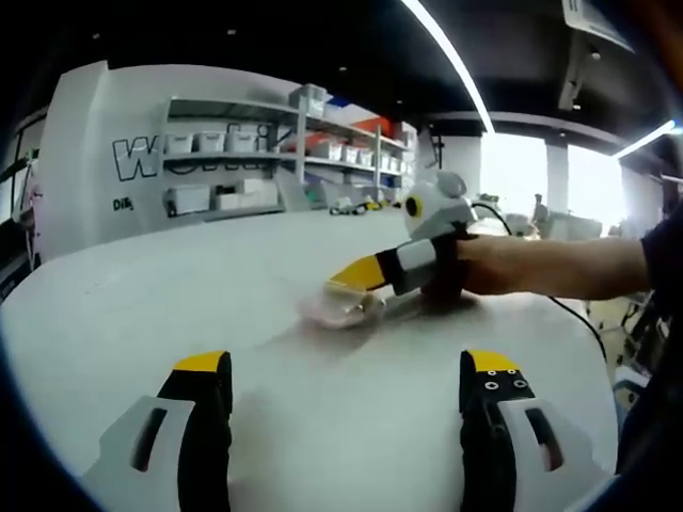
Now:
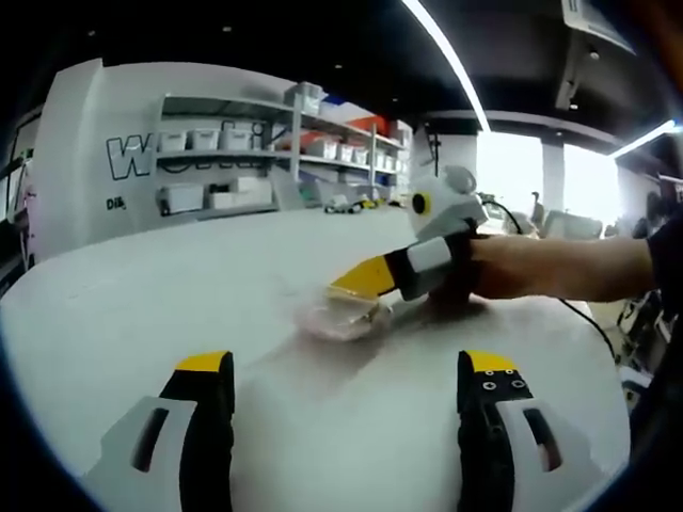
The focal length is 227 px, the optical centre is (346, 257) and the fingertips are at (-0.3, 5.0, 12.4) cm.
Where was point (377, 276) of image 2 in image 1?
[369, 273]
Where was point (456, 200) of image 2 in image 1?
[445, 203]
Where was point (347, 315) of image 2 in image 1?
[343, 305]
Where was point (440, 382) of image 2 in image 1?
[431, 369]
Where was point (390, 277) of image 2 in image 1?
[380, 274]
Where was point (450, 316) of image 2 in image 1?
[441, 309]
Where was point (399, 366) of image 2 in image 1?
[395, 354]
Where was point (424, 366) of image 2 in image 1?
[417, 355]
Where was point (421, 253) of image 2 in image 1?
[408, 253]
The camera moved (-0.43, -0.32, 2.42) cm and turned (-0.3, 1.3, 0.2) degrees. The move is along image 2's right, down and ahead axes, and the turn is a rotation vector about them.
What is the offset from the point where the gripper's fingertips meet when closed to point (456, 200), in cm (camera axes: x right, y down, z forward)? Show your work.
Match in image 1: (445, 203)
Lens distortion: too large to triangulate
Depth by eye ≈ 17.3 cm
Right of the camera ≈ 9.4 cm
Down from the camera ≈ -4.9 cm
Offset = (right, down, depth) - fingertips = (9.4, -4.9, 17.3) - (-0.3, 5.0, 12.4) = (9.7, -9.9, 4.9) cm
Between the fingers? no
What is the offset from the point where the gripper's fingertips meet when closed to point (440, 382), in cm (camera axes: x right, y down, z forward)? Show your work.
Match in image 1: (431, 369)
Lens distortion: too large to triangulate
Depth by eye ≈ 14.0 cm
Right of the camera ≈ 7.0 cm
Down from the camera ≈ 9.3 cm
Offset = (right, down, depth) - fingertips = (7.0, 9.3, 14.0) - (-0.3, 5.0, 12.4) = (7.3, 4.3, 1.6) cm
Between the fingers? no
